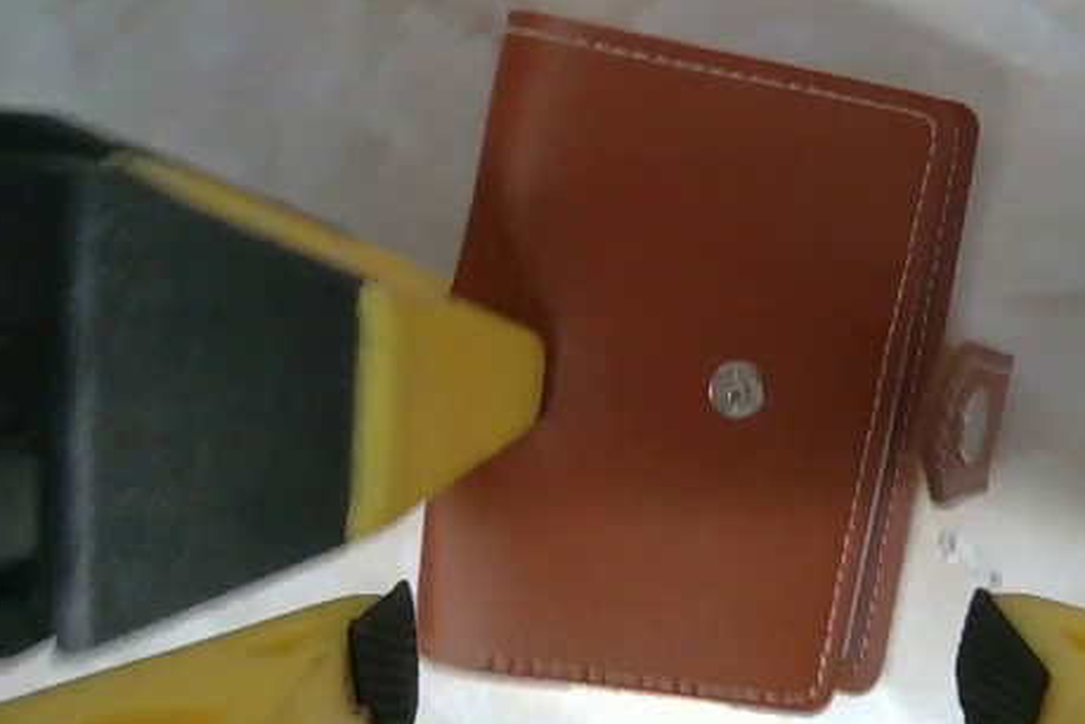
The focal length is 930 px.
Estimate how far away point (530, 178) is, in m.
0.145
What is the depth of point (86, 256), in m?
0.104
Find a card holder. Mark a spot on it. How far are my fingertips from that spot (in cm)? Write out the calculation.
Where the fingertips would meet: pixel (687, 640), depth ≈ 9.3 cm
Card holder: pixel (719, 233), depth ≈ 14.7 cm
Forward = object depth − fingertip depth = 14.7 − 9.3 = 5.4 cm
Right of the fingertips ≈ 0.5 cm
Down from the fingertips ≈ -4.4 cm
Total distance = √(forward² + right² + down²) = √(5.4² + 0.5² + (-4.4)²) = 7.0 cm
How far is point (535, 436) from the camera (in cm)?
15.1
